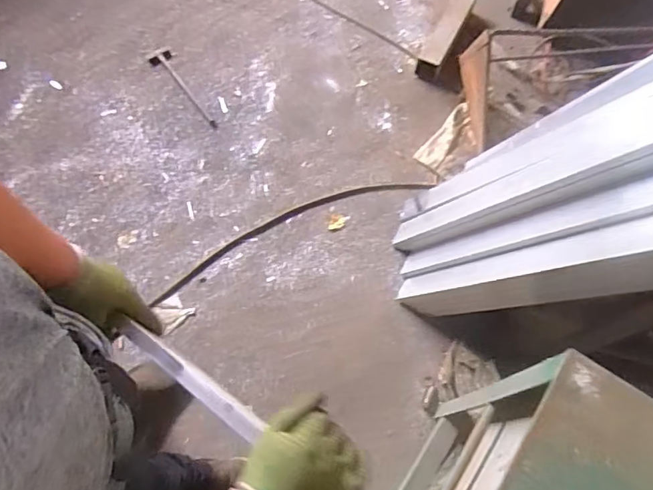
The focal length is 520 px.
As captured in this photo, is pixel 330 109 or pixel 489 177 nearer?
pixel 489 177

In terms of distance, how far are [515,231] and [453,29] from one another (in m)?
0.918

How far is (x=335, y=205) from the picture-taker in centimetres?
157.7

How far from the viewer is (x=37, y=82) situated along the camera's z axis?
1748 mm

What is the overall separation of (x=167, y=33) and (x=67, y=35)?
1.138 feet

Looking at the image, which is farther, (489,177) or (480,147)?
(480,147)

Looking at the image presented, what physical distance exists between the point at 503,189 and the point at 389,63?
785 millimetres

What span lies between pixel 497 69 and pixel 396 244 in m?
0.696

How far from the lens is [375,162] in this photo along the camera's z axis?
162.2cm

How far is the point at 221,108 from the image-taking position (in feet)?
5.652

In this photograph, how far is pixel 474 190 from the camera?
126.3cm

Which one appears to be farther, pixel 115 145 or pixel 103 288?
pixel 115 145

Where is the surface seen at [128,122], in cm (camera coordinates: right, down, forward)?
(-64.2, -39.7, 169.4)

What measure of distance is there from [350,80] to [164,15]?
2.331 feet

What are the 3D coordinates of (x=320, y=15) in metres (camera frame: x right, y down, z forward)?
(-0.020, -0.807, 1.822)

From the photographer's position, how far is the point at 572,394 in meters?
0.683

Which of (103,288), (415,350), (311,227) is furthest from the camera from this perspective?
(311,227)

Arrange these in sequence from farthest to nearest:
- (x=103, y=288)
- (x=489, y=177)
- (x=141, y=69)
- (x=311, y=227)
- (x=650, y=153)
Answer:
(x=141, y=69) → (x=311, y=227) → (x=489, y=177) → (x=650, y=153) → (x=103, y=288)

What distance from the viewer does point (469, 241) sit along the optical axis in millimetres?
1248

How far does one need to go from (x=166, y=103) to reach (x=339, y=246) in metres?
0.759

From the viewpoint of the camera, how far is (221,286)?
149.2 centimetres

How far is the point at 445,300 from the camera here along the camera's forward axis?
1.289m

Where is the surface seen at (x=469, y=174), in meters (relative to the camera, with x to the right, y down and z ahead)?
(0.369, -0.183, 1.346)
